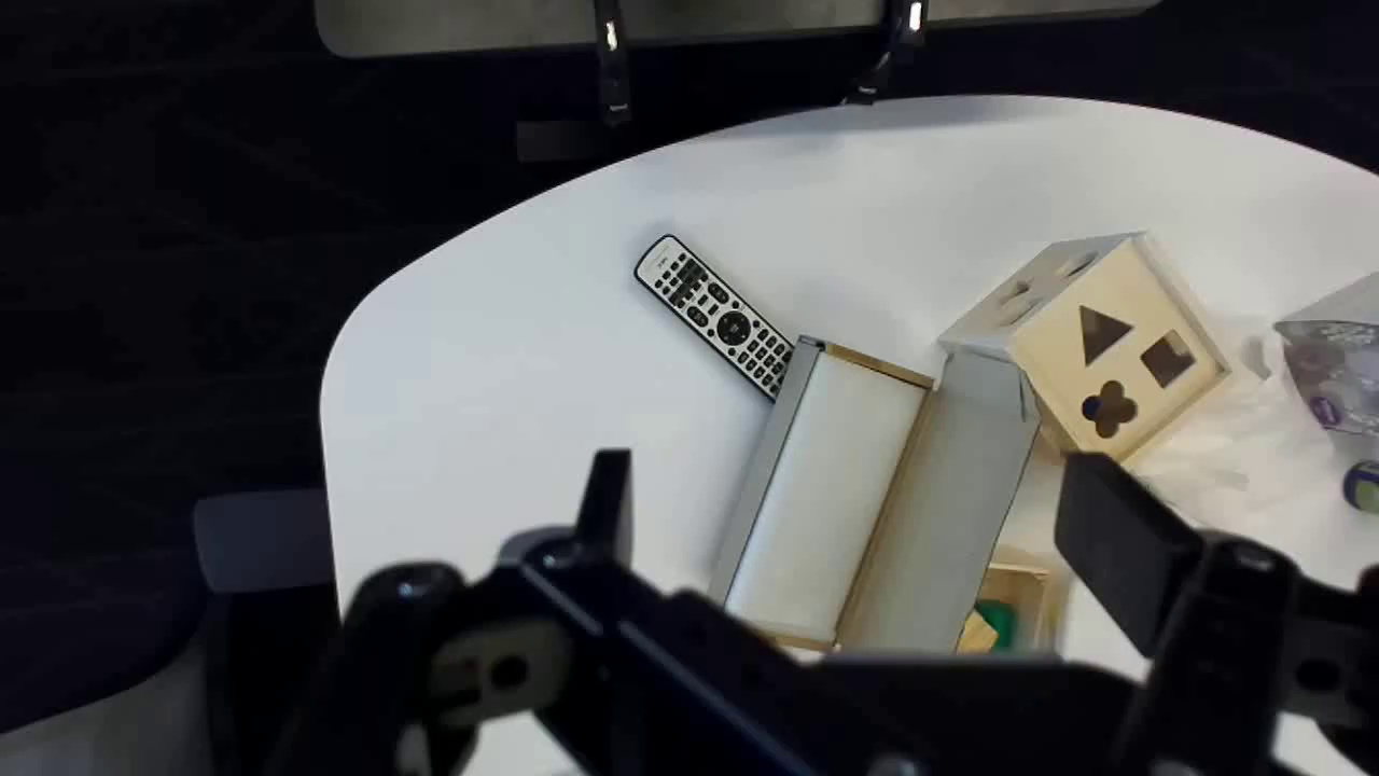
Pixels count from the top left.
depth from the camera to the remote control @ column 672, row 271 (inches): 27.3
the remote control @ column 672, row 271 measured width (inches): 1.9
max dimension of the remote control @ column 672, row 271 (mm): 163
